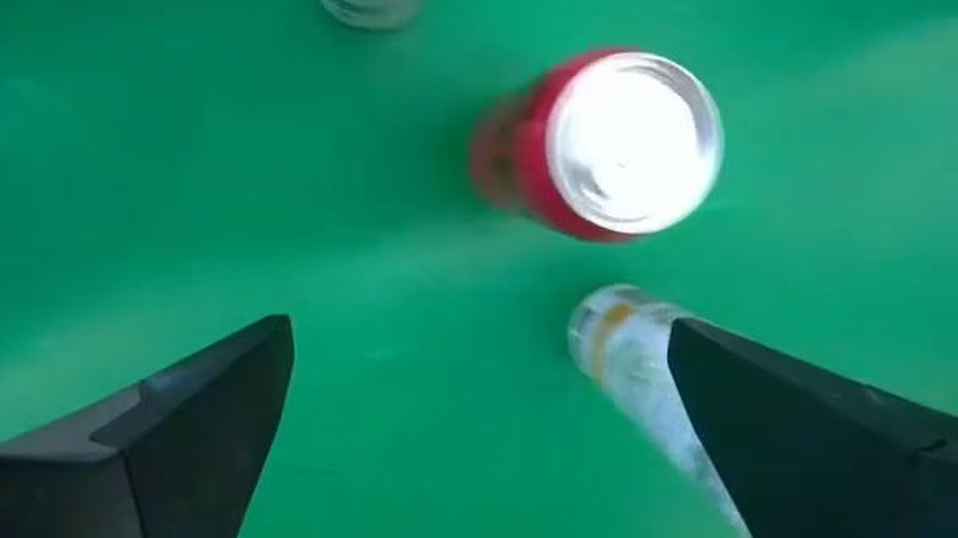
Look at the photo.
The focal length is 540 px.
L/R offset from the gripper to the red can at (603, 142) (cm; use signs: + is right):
4
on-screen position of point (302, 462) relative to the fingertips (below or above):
below
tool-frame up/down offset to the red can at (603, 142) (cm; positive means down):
-3
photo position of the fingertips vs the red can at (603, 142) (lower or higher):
lower
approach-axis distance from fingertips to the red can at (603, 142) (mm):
68
